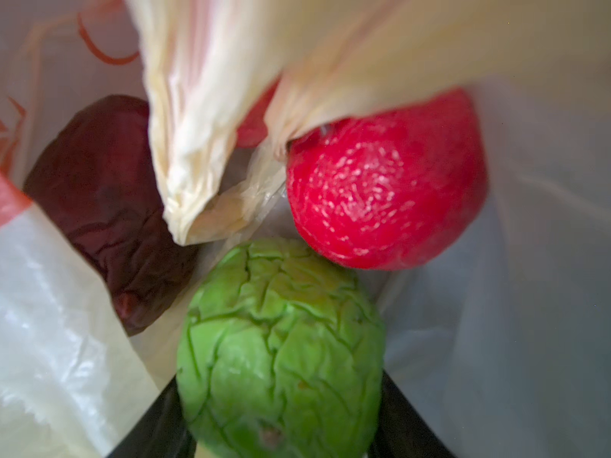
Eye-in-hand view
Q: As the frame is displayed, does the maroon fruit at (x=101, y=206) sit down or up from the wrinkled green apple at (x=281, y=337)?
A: up
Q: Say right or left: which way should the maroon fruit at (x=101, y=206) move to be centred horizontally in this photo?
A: right
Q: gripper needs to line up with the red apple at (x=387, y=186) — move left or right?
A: right
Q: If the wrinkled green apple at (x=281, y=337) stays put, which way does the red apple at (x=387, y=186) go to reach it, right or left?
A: left
